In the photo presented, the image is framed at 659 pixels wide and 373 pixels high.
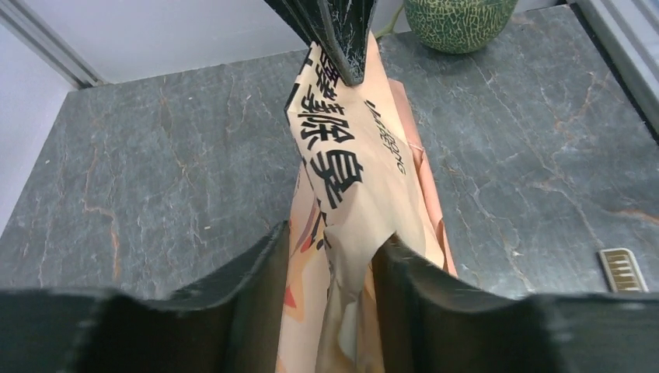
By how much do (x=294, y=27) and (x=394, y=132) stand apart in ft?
0.257

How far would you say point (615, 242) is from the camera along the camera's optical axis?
10.94 inches

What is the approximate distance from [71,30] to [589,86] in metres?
0.667

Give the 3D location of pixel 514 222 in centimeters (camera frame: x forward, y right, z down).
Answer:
(29.9, 16.1, 3.2)

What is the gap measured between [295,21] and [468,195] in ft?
0.764

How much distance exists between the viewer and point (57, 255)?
0.364m

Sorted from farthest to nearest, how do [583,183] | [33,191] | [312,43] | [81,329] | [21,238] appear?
[33,191]
[21,238]
[583,183]
[312,43]
[81,329]

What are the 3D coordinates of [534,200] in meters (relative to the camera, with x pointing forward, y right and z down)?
(0.306, 0.183, 0.012)

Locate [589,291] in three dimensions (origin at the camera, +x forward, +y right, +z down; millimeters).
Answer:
(264, 202, 83)

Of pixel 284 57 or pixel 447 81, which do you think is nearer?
pixel 447 81

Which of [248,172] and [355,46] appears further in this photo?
[248,172]

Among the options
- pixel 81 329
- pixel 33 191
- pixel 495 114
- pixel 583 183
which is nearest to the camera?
pixel 81 329

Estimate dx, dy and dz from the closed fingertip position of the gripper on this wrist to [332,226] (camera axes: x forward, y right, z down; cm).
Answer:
(-2.7, 0.1, -0.4)

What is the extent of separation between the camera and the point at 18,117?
0.438 meters

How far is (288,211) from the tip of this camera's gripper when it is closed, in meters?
0.198

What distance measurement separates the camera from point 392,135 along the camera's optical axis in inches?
7.40

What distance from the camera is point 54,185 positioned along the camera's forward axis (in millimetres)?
414

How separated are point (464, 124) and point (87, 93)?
0.526m

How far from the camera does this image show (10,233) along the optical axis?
389 millimetres

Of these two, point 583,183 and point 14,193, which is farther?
point 14,193

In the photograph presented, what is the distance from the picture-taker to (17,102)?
17.36 inches

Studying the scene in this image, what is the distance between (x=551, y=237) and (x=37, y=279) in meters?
0.510

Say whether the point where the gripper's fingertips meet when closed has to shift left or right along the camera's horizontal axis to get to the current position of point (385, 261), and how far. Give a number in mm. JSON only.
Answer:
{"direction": "right", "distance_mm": 17}

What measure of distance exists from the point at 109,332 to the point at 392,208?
0.369 ft

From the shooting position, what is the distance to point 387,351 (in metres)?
0.099

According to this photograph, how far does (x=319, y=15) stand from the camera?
0.499 ft

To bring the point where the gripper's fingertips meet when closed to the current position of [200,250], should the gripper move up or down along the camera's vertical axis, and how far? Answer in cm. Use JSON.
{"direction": "down", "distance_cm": 4.5}
